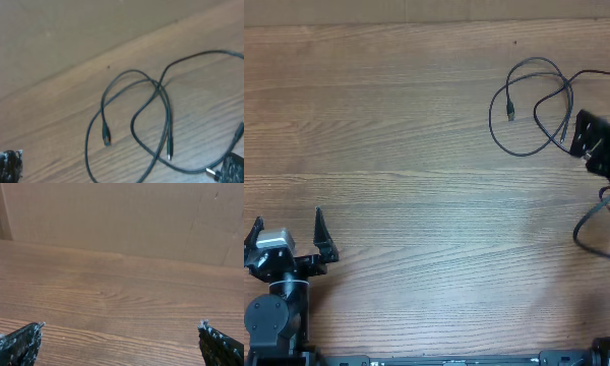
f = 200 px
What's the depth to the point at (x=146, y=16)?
0.48 m
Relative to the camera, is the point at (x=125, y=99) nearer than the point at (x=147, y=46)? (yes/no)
Yes
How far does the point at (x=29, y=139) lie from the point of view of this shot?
0.47 m
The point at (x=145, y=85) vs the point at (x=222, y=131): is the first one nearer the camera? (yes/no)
No
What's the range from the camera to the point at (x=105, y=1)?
0.44 m
